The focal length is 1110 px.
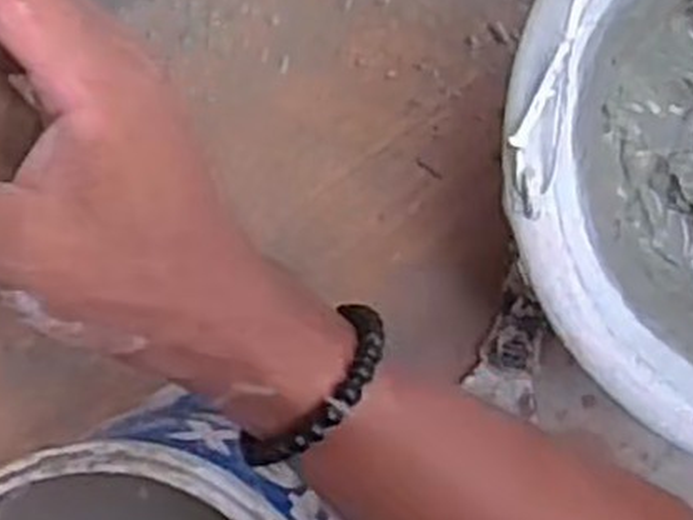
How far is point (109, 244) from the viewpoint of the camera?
11.92 inches

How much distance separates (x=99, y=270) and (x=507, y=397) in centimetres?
31.1

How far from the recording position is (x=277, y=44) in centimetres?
58.6

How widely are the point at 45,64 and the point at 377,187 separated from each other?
0.310 m

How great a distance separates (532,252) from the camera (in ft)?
1.365

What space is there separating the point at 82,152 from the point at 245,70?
0.305 meters

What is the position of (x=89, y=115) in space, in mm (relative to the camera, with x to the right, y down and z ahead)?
(-64, -37, 292)

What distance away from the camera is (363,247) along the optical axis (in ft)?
1.925

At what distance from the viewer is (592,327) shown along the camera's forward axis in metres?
0.416

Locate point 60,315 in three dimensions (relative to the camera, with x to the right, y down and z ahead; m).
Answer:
(-0.074, 0.014, 0.308)

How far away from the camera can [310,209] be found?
0.589 metres

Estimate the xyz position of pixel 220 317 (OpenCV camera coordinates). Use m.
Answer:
(-0.035, 0.016, 0.325)

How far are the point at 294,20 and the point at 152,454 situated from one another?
0.258 m

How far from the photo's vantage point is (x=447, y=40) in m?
0.573

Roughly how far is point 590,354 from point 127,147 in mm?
203

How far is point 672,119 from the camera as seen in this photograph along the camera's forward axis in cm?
54.7

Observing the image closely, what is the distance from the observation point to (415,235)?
581 mm
